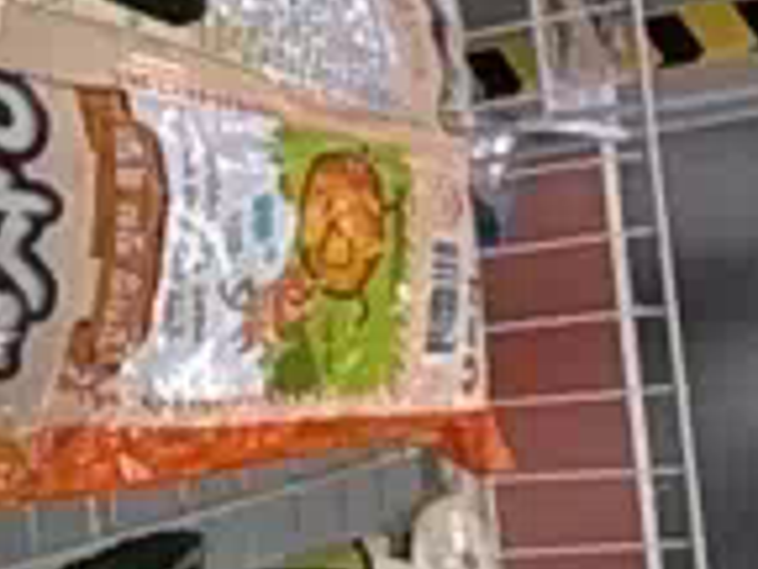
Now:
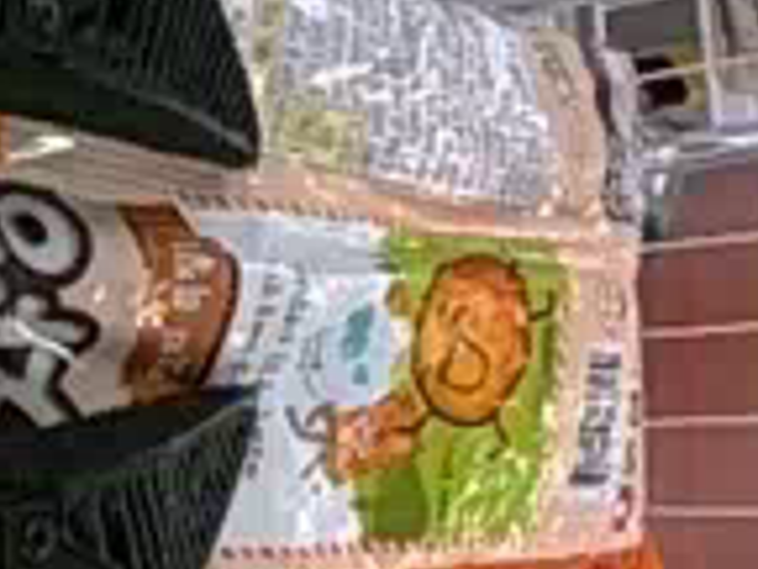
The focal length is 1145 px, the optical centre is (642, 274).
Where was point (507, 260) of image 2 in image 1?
[366, 158]
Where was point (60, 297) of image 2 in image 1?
[24, 171]
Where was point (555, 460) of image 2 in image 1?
[411, 330]
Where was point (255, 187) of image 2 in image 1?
[177, 75]
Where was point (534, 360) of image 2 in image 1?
[388, 246]
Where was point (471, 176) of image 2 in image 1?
[337, 81]
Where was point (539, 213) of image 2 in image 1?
[389, 118]
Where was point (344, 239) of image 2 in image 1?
[248, 128]
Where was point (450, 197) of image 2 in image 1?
[321, 98]
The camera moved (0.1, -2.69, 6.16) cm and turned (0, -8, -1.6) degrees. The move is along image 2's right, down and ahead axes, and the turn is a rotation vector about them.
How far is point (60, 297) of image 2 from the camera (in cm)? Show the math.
In image 1: (24, 171)
Lens distortion: small
Corrected for the turn = (24, 171) rotated by (0, 8, 1.6) degrees = (220, 163)
Shift in x = 220 - 60 = 160 px
Pixels from centre = 220 - 642 = -422 px
Depth = (focal length * move right - pixels from centre * move ahead) / shift = (1145 * 0.1 - (-422) * 6.16) / 160 = (114.5 - (-2599.52)) / 160 = 2714.02 / 160 = 17.0 cm
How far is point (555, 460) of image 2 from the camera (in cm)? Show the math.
In image 1: (411, 330)
Lens distortion: small
Corrected for the turn = (411, 330) rotated by (0, 8, 1.6) degrees = (572, 325)
Shift in y = 325 - 460 = -135 px
Pixels from centre = 325 - 274 = 51 px
Depth = (focal length * move down - pixels from centre * move ahead) / shift = (1145 * (-2.69) - 51 * 6.16) / (-135) = (-3080.05 - 314.16) / (-135) = -3394.21 / (-135) = 25.1 cm
